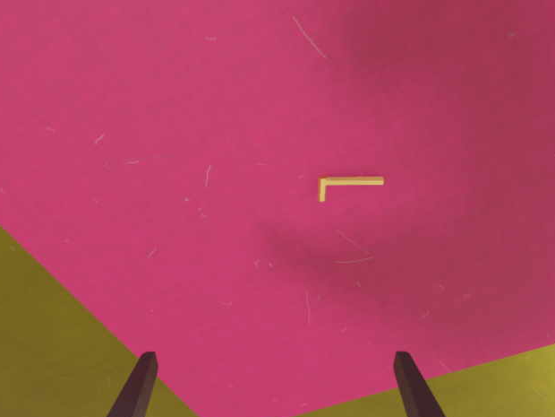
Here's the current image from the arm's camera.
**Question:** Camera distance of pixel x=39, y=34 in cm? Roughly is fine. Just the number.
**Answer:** 17

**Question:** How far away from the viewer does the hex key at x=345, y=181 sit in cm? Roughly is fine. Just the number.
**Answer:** 20

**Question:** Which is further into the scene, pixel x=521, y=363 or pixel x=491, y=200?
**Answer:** pixel x=521, y=363

